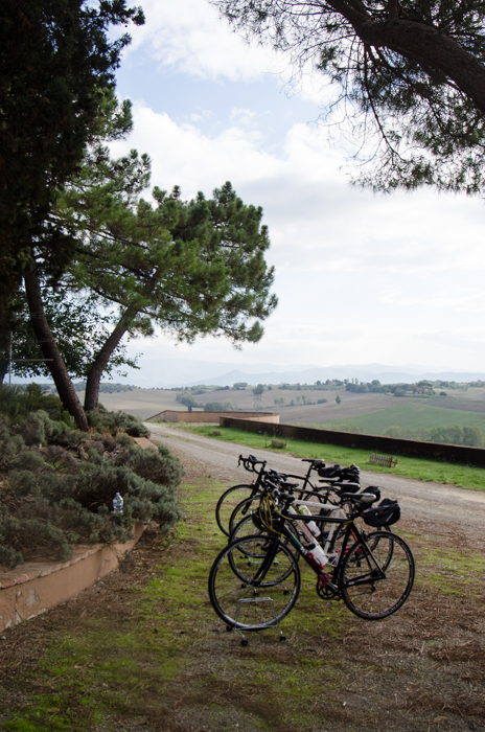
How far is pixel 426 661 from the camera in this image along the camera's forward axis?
2.98 meters

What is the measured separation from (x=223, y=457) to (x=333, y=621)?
1130cm

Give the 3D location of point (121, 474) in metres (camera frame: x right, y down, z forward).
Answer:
(-1.29, 1.15, 5.41)

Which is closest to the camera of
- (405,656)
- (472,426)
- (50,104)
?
(405,656)

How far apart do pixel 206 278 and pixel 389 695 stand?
42.9ft

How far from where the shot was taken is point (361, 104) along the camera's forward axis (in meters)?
7.00

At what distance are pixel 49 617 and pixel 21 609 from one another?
0.70ft

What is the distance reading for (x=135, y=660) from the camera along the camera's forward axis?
9.63ft

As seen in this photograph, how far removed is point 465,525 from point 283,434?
54.5ft

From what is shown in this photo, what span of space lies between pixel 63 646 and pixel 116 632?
1.19ft

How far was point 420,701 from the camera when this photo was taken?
2582 mm

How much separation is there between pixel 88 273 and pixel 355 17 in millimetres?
9869

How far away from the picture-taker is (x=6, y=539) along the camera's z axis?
3846 mm

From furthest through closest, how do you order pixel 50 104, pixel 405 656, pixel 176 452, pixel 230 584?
pixel 176 452
pixel 50 104
pixel 230 584
pixel 405 656

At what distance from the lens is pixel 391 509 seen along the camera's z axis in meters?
3.82

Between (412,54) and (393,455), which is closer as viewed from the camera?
(412,54)

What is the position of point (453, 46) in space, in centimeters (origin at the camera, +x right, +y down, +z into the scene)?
(184, -279, 443)

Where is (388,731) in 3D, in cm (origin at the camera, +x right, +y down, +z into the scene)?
(67, 168, 233)

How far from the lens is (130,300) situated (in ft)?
42.7

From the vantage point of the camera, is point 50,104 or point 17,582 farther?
point 50,104

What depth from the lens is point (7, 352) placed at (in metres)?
14.1

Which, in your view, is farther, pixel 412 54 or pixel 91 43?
pixel 91 43

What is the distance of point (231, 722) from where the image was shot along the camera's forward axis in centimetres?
239
